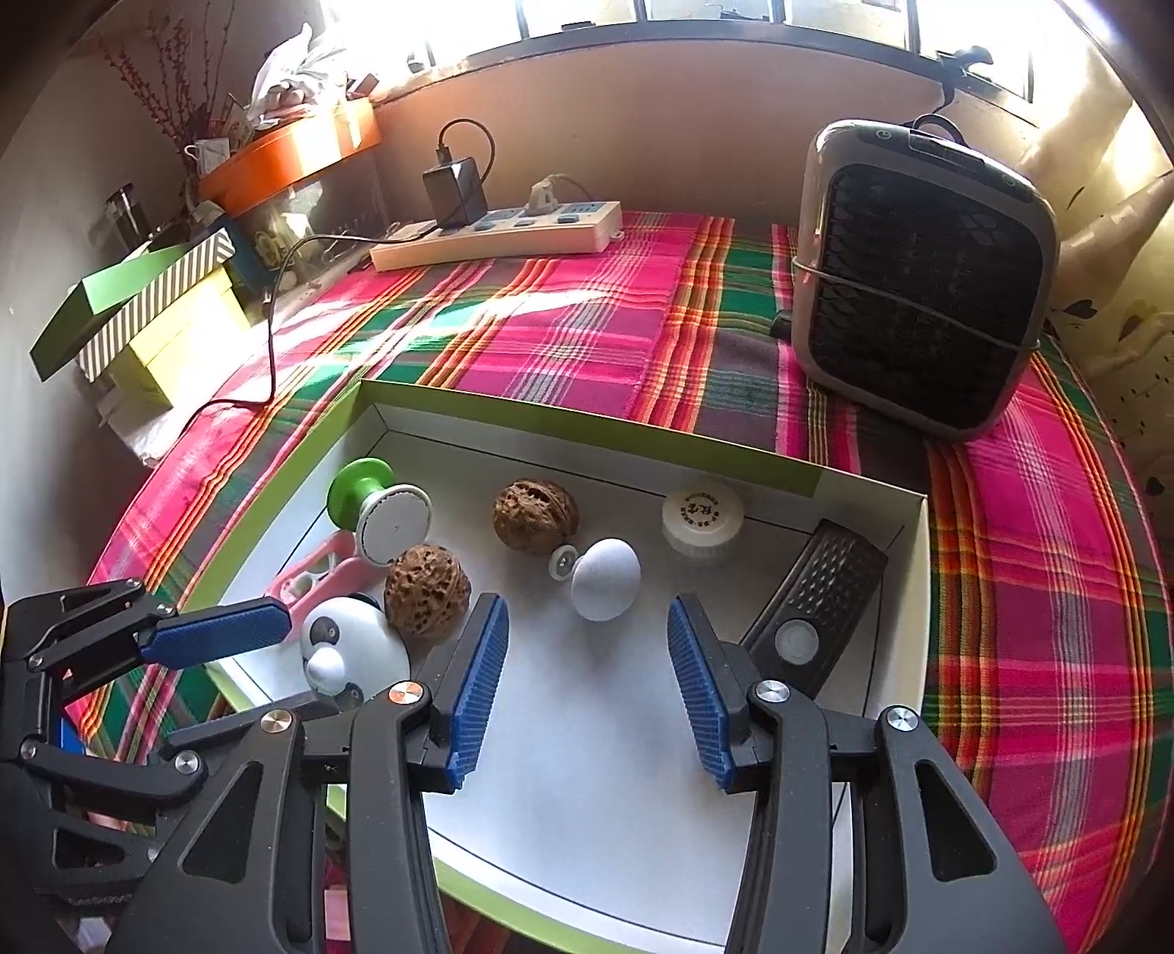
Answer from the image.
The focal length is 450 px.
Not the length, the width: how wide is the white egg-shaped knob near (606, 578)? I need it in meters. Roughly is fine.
0.02
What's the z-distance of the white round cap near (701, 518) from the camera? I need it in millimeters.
140
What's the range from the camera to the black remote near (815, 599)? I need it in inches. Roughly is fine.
4
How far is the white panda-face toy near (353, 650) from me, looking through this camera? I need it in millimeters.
123
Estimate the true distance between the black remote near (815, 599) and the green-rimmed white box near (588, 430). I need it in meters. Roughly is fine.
0.09
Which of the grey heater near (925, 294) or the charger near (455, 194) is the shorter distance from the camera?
grey heater
